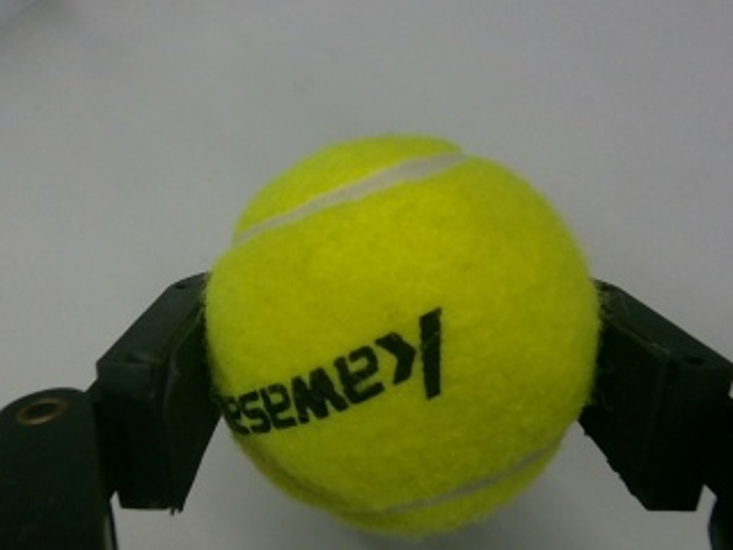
Point [237, 489] has a depth from the camera of 0.135 m.
Seen from the camera, point [37, 173] lies further off than point [713, 388] by about 0.105 m.
The z-distance from the camera to the yellow tennis ball at [402, 344] is 0.065 m.
When point [718, 356] and point [83, 90] are compared by camera distance, the farther is point [83, 90].
